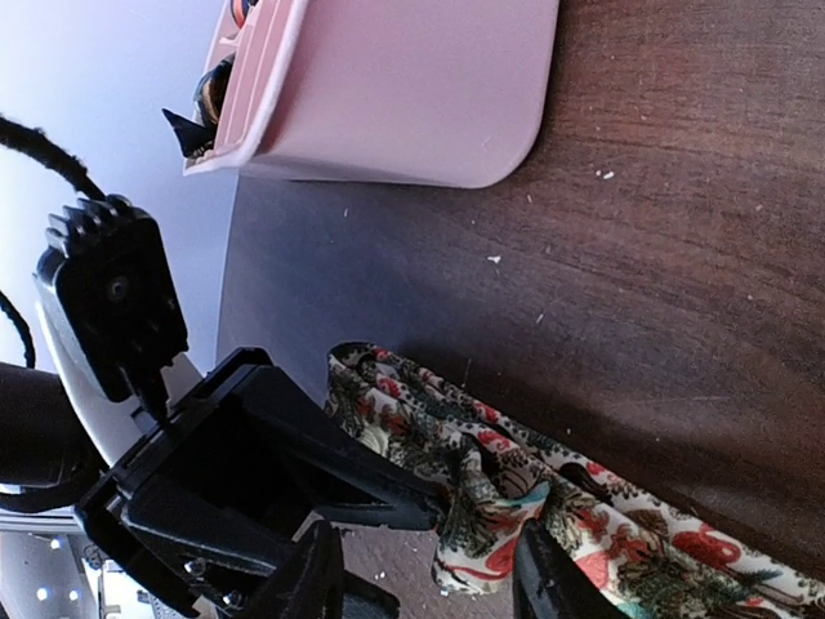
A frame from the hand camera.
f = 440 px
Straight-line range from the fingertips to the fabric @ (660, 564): 55 millimetres.
